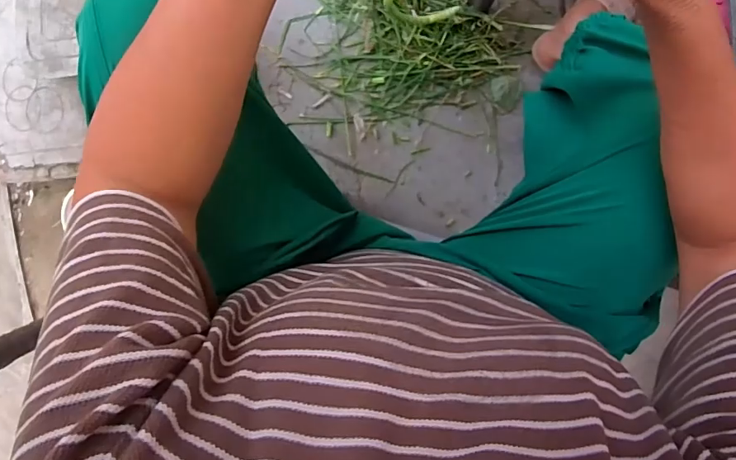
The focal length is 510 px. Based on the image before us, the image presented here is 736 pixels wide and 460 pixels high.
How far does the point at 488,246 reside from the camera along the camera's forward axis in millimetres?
485

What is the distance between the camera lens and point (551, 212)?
1.438 ft

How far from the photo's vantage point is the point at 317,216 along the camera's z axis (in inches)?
18.60

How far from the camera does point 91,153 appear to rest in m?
0.29

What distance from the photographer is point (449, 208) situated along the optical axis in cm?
89.6

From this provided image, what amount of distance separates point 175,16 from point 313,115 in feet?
1.91

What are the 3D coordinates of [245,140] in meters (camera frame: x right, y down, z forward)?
(-0.104, -0.076, 0.421)

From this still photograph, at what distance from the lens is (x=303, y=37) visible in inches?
31.73

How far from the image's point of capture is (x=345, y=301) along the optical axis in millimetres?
309

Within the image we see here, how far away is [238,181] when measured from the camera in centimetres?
41.8

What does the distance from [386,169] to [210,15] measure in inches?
24.66

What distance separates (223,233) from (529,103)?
16.40 inches

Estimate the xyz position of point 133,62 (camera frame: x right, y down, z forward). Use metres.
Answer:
(-0.140, -0.098, 0.269)

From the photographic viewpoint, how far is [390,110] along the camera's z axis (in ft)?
2.76

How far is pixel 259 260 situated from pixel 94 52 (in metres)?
0.22

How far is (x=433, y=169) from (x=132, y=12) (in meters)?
0.65

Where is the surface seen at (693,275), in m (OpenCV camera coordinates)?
(0.242, 0.040, 0.322)
